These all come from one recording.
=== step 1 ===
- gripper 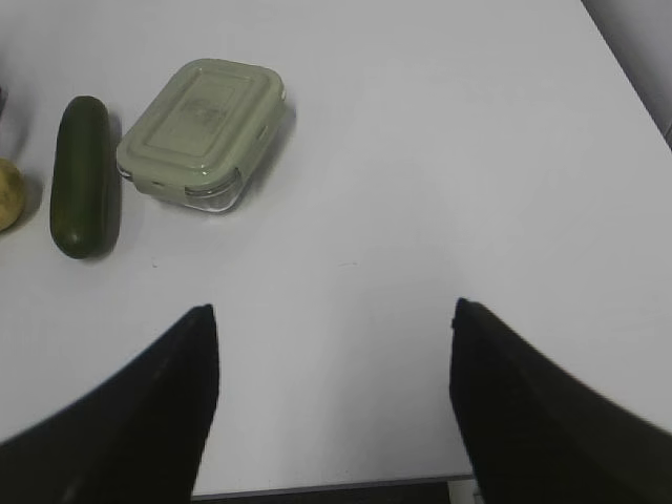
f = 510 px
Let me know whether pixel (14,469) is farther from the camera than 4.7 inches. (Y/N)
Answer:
N.
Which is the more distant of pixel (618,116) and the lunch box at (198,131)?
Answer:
pixel (618,116)
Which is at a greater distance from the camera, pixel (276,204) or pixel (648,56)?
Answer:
pixel (648,56)
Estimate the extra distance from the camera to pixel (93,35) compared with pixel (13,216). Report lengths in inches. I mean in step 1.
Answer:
6.2
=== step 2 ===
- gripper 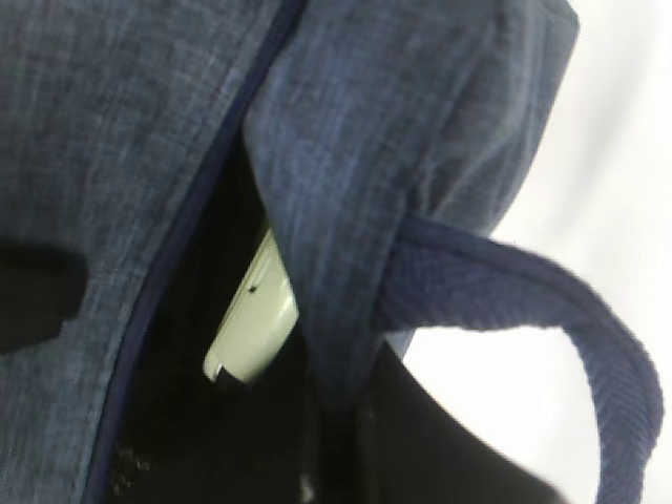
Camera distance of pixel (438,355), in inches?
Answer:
11.5
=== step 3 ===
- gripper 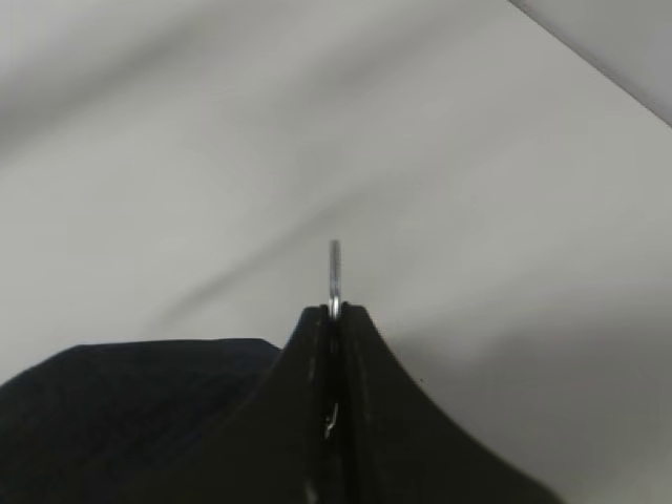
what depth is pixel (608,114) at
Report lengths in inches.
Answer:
12.1
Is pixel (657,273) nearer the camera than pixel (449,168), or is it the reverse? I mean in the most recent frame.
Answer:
pixel (657,273)
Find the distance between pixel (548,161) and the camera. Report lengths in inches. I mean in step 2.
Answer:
10.6
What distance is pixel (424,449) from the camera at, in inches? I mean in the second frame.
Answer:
2.6
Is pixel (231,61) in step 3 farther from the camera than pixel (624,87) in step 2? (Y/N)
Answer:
Y.
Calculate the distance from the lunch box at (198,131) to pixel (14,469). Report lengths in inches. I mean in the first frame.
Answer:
14.2
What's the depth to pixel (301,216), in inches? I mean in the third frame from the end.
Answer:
16.7
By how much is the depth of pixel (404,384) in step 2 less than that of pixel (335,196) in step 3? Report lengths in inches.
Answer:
9.4
